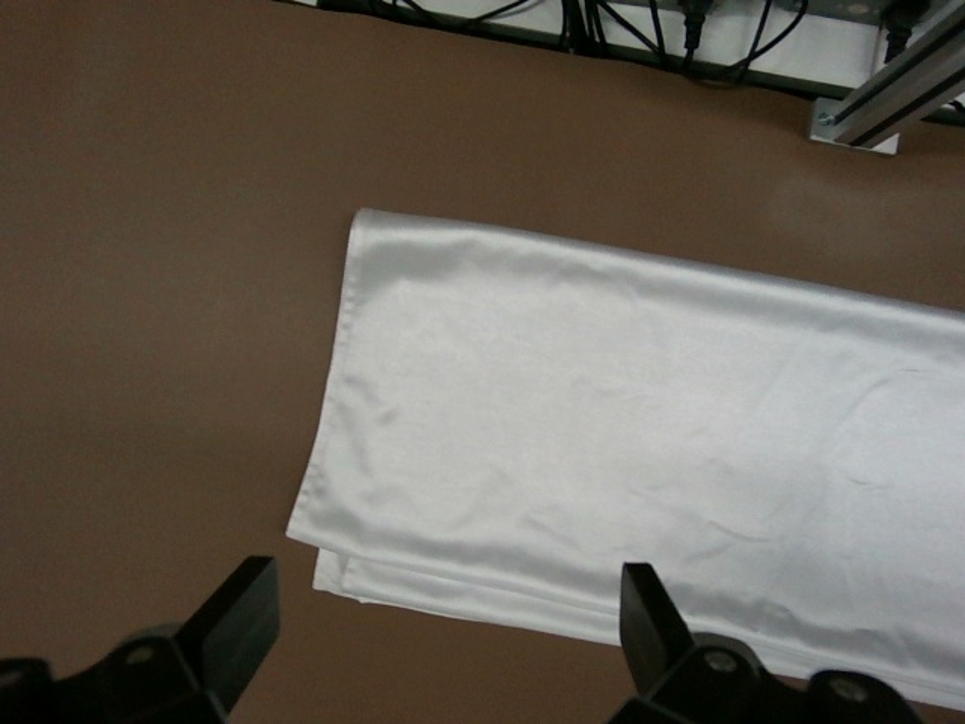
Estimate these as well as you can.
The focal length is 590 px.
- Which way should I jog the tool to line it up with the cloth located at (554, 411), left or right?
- right
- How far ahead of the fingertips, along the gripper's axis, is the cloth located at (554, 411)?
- ~37.4 centimeters
